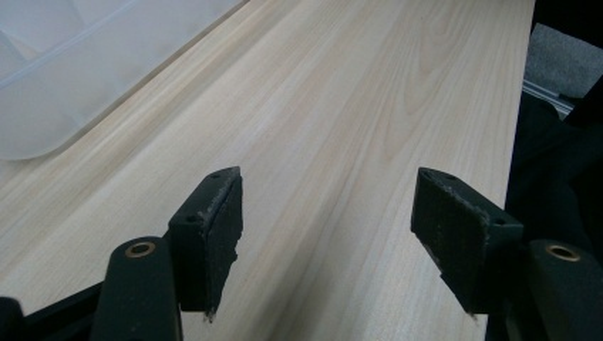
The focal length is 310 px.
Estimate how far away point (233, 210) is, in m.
0.093
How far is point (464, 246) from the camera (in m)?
0.071
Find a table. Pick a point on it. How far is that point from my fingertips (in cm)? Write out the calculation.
Where the fingertips would meet: at (327, 191), depth ≈ 11.4 cm
Table: at (342, 107), depth ≈ 19.2 cm
Ahead = object depth - fingertip depth = 19.2 - 11.4 = 7.8 cm
Right of the fingertips ≈ 1.6 cm
Down from the fingertips ≈ -4.7 cm
Distance = √(ahead² + right² + down²) = √(7.8² + 1.6² + (-4.7)²) = 9.2 cm
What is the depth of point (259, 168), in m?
0.165
